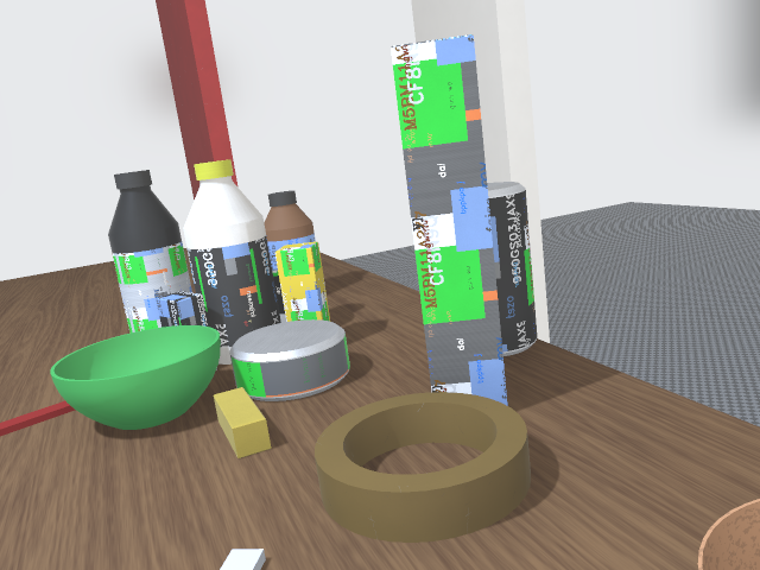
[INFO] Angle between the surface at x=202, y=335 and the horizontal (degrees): 83
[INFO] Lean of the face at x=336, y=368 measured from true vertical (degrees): 0
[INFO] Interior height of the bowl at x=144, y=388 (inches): 1.7
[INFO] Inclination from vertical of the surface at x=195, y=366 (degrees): 9
